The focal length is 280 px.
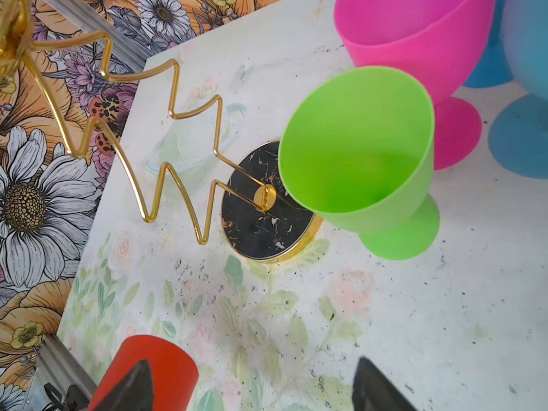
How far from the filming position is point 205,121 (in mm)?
515

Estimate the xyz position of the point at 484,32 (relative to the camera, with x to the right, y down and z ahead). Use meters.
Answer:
(0.117, -0.091, 0.169)

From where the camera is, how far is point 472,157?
0.272m

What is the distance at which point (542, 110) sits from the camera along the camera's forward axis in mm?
255

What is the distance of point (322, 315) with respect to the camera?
0.299 meters

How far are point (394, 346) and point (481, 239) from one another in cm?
11.6

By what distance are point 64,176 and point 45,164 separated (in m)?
0.045

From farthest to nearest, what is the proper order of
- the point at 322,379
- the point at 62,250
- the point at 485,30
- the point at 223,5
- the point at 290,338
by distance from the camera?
the point at 62,250 → the point at 223,5 → the point at 290,338 → the point at 322,379 → the point at 485,30

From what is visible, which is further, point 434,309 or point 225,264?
point 225,264

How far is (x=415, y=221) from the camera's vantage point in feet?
0.918

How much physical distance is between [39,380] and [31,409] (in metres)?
0.065

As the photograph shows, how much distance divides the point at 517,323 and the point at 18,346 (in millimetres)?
899

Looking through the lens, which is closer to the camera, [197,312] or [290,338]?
[290,338]

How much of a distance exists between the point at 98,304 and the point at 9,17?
555 millimetres

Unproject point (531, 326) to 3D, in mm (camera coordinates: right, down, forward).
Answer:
(192, 85, 219)

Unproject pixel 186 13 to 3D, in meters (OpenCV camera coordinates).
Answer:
(-0.195, -0.391, 0.604)

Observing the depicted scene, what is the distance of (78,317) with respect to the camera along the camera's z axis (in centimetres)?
56.7

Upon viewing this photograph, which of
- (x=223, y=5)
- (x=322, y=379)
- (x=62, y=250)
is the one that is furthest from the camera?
(x=62, y=250)

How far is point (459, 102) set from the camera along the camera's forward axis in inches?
11.45

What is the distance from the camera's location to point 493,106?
27.7cm

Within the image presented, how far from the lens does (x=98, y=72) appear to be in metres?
0.697

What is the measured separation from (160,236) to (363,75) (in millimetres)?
435

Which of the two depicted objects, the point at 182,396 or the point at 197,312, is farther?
the point at 197,312
